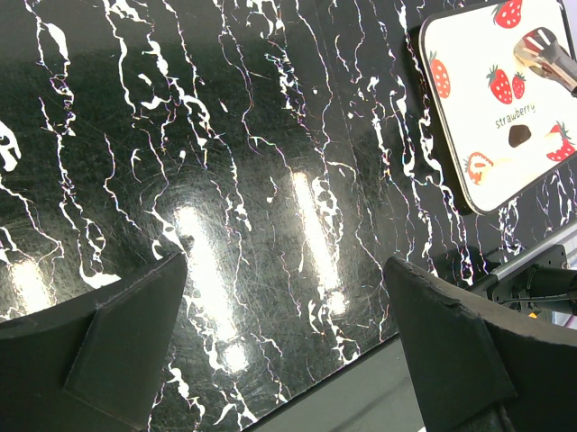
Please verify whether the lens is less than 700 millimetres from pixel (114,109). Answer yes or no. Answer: yes
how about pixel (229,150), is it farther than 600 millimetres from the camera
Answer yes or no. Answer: no
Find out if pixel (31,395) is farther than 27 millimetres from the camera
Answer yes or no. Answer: yes
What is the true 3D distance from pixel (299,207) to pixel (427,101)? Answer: about 231 millimetres
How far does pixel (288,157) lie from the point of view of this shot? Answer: about 352 millimetres
